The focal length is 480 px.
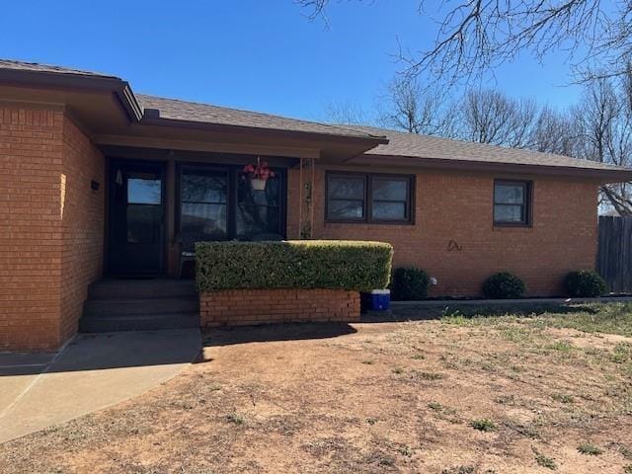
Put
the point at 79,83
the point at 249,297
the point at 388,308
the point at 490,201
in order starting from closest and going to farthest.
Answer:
the point at 79,83
the point at 249,297
the point at 388,308
the point at 490,201

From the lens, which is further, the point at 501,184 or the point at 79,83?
the point at 501,184

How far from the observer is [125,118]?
21.6 feet

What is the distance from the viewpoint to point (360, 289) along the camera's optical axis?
309 inches

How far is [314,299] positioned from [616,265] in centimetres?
888

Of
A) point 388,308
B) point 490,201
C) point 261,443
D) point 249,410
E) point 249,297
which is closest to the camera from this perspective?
point 261,443

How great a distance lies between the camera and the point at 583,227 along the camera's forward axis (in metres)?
11.7

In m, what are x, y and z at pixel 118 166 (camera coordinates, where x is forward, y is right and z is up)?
(9.00, -3.67, 1.31)

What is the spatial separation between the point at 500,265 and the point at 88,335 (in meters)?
8.60

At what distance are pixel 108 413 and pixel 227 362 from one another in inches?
66.0

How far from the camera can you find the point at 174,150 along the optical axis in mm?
8500

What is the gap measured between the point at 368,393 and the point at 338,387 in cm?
32

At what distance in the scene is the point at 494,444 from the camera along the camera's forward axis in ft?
11.1

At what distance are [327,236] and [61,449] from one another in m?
7.29

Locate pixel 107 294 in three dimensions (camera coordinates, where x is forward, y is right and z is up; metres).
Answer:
(7.44, -3.21, -0.89)

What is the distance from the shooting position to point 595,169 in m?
11.2

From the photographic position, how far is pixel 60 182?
5.73 meters

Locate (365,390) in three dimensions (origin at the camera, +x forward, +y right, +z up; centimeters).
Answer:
(451, 47, -143)

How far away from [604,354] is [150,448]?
18.1 ft

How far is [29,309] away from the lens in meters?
5.70

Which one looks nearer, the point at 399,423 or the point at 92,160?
the point at 399,423

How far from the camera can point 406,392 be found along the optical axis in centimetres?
447

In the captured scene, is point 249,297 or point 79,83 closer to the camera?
point 79,83
